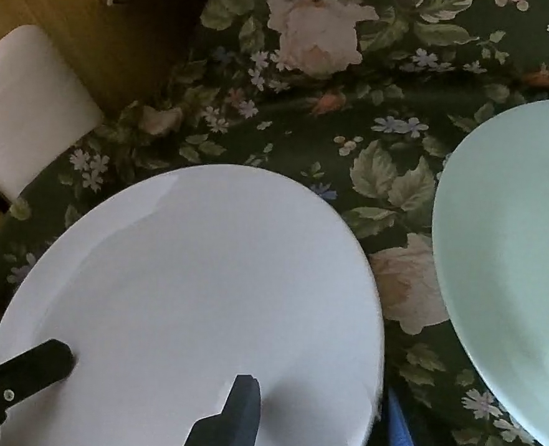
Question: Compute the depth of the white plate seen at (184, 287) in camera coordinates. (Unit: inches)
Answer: 6.3 inches

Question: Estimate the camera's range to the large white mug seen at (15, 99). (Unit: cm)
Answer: 15.9 centimetres

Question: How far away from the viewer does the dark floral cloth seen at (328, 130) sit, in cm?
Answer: 20.5 centimetres

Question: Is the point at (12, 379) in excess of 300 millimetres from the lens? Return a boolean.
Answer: false

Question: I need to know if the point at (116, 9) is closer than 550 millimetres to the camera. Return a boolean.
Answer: true

